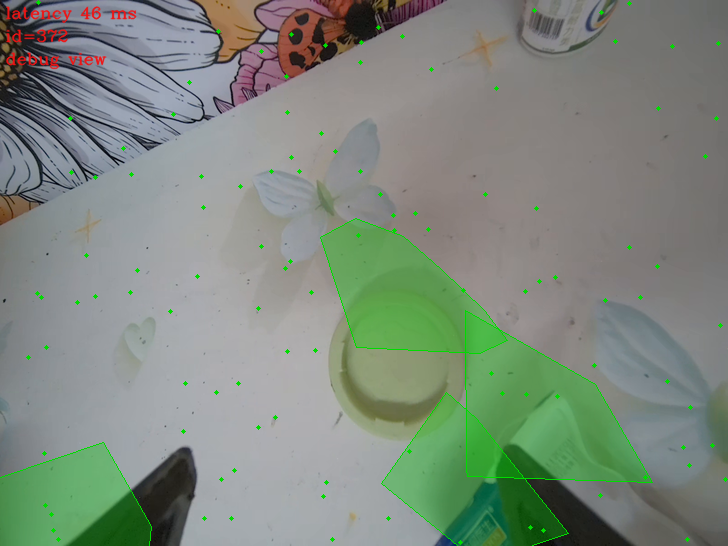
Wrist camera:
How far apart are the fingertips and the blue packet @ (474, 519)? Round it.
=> 4 inches.
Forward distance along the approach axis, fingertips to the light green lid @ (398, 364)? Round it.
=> 3 inches.
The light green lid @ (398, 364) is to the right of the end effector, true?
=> Yep.
